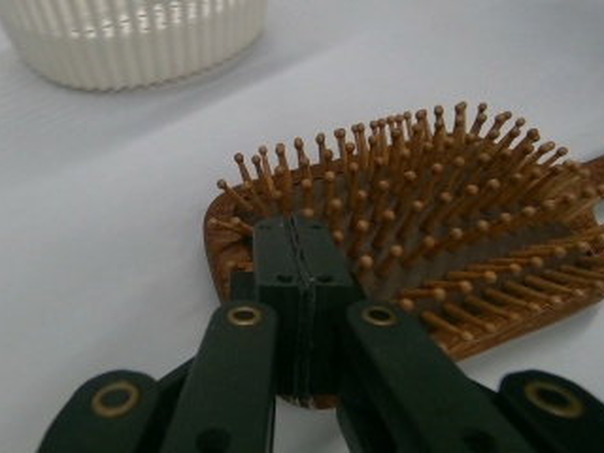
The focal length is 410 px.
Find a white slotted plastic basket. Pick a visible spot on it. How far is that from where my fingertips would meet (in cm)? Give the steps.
Where the fingertips would meet: pixel (283, 250), depth ≈ 11.2 cm
White slotted plastic basket: pixel (102, 44), depth ≈ 18.4 cm
Ahead = object depth - fingertip depth = 18.4 - 11.2 = 7.2 cm
Right of the fingertips ≈ -7.5 cm
Down from the fingertips ≈ -8.9 cm
Straight-line distance = sqrt(ahead^2 + right^2 + down^2) = sqrt(7.2^2 + (-7.5)^2 + (-8.9)^2) = 13.7 cm
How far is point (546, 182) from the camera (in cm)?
13.7
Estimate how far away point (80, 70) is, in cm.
19.7
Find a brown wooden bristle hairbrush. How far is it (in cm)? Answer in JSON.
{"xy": [452, 204], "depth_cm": 13.5}
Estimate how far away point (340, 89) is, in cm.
21.5
